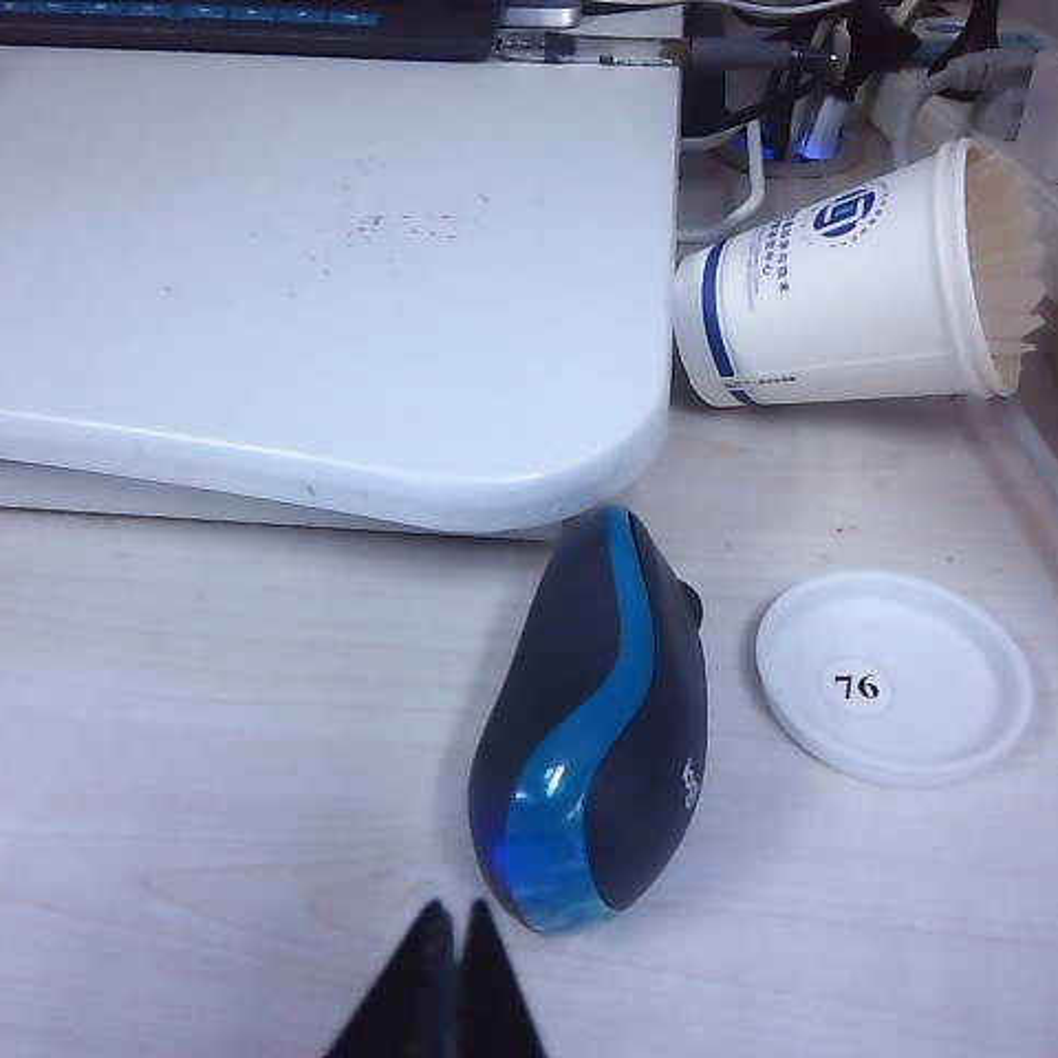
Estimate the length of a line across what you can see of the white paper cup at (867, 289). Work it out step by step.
True size: about 6.3 cm
Opposite edges: (863, 181), (872, 397)
Size in the image = sqrt((872 - 863)^2 + (397 - 181)^2) = 216 px
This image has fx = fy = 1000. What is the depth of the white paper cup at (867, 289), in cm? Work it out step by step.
Distance from the camera = focal length * true size / size in the image = 1000 * 6.3 / 216 = 29.2 cm
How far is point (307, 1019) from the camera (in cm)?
20.6
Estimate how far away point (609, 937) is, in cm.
21.6
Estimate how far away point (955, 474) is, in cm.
32.4
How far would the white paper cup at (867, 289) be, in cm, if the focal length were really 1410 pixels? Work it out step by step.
Distance from the camera = focal length * true size / size in the image = 1410 * 6.3 / 216 = 41.1 cm
